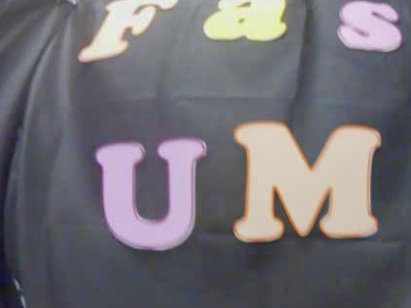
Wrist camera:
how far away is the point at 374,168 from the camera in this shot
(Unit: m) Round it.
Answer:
Depth: 0.69 m.
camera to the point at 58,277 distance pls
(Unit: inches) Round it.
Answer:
About 31 in.
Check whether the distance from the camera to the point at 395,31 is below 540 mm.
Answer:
No
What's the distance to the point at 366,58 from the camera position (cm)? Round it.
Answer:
Depth: 76 cm.
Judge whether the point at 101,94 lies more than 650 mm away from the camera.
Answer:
Yes
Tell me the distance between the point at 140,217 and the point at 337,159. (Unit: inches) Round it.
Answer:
About 20 in.
